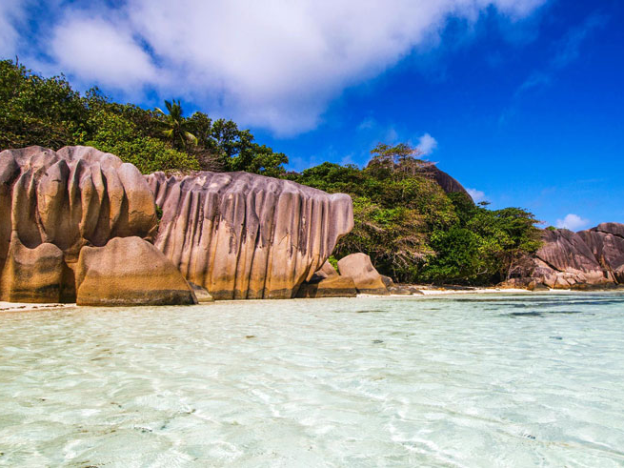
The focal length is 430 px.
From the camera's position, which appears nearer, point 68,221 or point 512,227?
point 68,221

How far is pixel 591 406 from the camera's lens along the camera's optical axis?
1.93 meters

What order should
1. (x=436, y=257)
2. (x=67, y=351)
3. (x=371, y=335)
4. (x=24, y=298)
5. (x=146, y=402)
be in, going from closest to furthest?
1. (x=146, y=402)
2. (x=67, y=351)
3. (x=371, y=335)
4. (x=24, y=298)
5. (x=436, y=257)

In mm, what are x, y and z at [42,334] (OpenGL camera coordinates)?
(-2648, -991, -4463)

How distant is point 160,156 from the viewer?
1504 centimetres

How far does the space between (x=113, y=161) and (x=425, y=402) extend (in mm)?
9080

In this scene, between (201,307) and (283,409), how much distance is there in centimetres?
640

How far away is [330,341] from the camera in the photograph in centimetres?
399

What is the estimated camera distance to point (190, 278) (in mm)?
10814

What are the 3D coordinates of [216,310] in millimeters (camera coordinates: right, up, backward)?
(-1617, -1315, -7509)

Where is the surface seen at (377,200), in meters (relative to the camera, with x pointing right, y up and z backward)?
(3.60, 1.80, -22.77)

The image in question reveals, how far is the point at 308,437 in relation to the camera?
5.54ft

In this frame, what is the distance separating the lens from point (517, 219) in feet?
83.3

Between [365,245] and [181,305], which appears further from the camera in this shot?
[365,245]

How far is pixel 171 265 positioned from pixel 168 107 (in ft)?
62.4

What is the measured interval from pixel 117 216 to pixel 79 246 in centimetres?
87

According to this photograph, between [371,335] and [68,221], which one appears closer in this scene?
[371,335]

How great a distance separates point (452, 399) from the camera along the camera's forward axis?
2114 mm

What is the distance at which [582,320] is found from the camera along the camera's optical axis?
5632 mm

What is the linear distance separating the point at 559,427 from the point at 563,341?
8.16 ft

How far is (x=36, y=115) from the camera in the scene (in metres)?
14.7

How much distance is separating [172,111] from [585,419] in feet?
85.2

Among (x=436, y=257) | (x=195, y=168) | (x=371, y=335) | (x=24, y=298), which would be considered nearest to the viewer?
(x=371, y=335)
